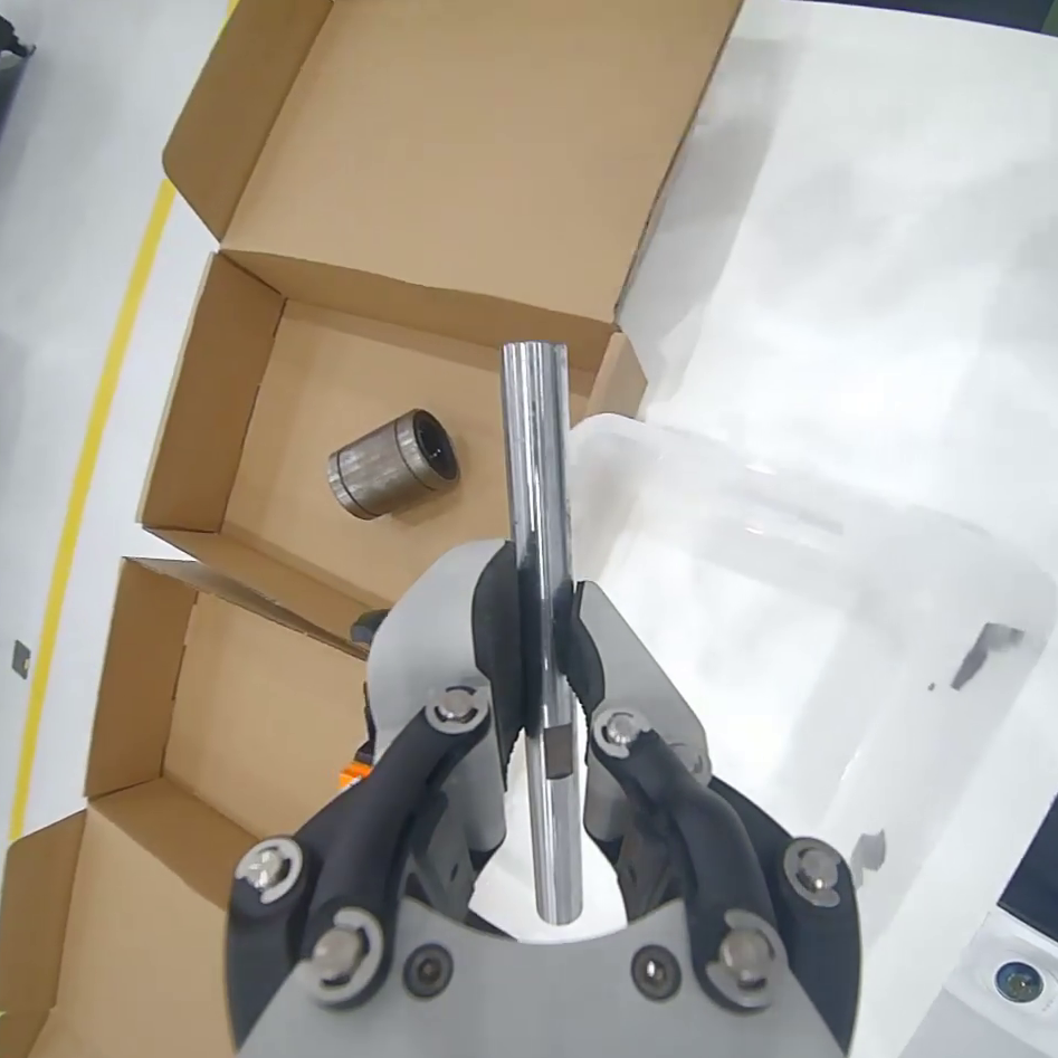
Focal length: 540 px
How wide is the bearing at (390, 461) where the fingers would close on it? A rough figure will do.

5 cm

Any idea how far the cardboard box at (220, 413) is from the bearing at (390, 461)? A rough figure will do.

19 cm

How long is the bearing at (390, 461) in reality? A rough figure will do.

8 cm

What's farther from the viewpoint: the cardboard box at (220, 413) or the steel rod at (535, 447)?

The cardboard box

